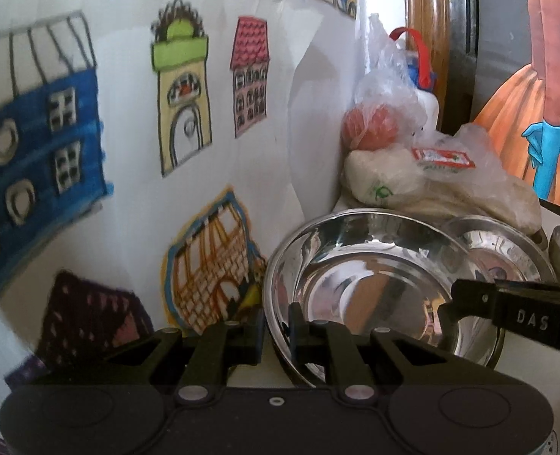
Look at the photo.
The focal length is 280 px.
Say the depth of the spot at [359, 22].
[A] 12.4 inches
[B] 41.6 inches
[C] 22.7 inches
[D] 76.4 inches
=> [A]
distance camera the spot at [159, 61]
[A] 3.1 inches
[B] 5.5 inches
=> [A]
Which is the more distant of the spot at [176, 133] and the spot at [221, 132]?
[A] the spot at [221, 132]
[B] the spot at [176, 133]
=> [A]
